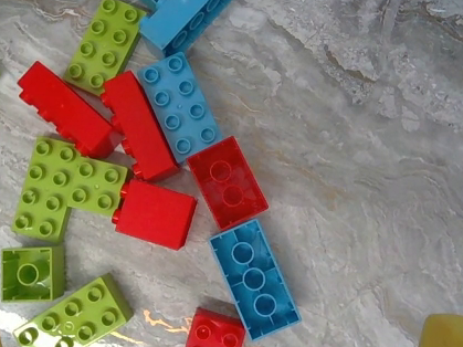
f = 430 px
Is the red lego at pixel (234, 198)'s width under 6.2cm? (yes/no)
yes
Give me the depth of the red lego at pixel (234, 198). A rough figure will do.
25cm
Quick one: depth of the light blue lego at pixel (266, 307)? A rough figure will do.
25cm
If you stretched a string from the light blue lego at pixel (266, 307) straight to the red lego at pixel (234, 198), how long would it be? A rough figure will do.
7cm
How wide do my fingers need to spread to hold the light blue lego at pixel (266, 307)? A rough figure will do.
3cm
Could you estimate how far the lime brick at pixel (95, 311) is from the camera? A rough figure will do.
25cm
